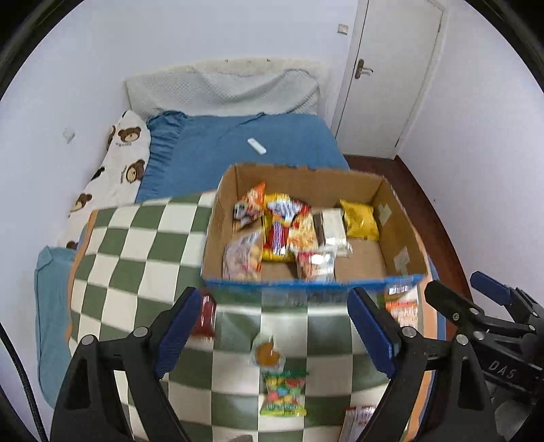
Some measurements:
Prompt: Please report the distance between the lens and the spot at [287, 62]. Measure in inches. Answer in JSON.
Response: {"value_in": 41.9}

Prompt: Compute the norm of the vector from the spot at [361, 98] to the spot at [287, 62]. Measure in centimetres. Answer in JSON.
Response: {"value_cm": 70.2}

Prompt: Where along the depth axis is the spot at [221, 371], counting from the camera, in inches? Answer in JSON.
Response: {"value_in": 10.4}

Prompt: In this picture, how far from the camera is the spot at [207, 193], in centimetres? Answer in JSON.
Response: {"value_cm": 45.7}

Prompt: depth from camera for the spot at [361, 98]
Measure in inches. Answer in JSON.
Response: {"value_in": 53.5}

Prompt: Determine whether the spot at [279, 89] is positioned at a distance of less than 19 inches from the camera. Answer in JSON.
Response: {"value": false}

